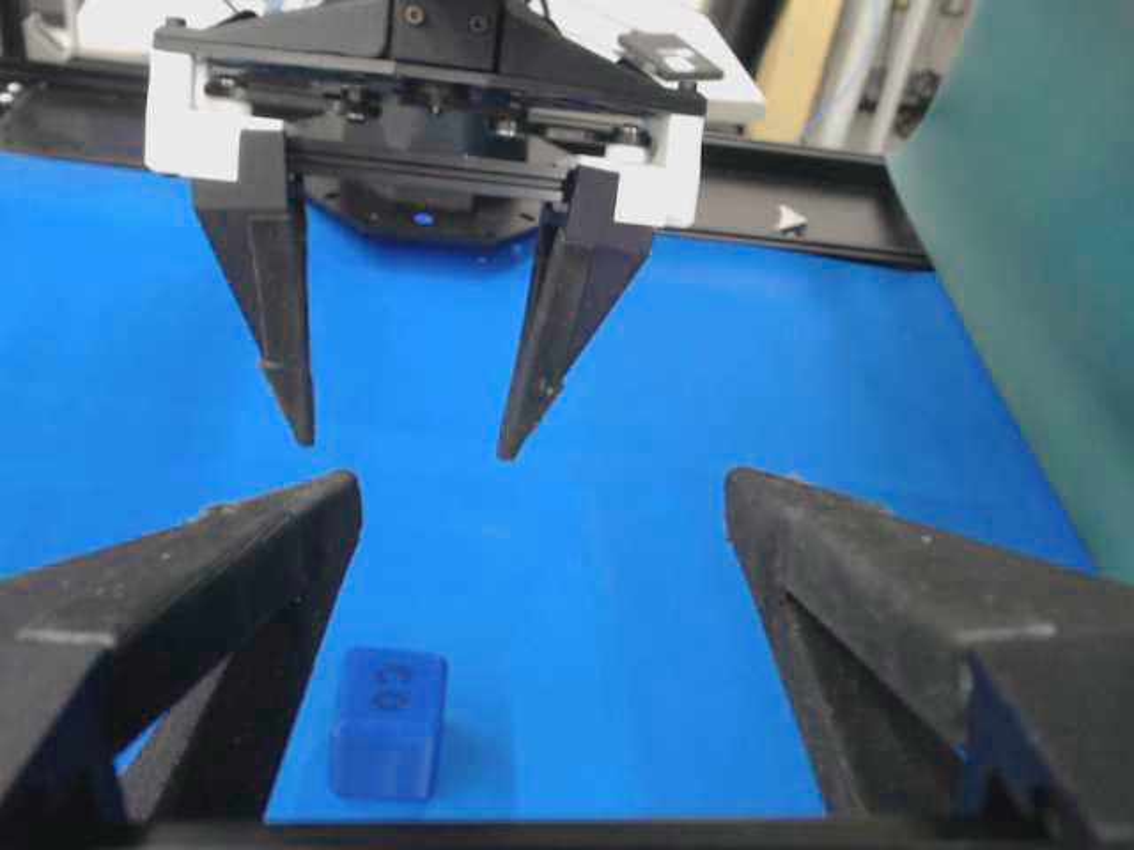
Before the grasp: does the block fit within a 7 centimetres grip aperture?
Yep.

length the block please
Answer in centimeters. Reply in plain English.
Approximately 5.3 centimetres.

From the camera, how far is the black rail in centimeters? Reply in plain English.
About 94.4 centimetres.

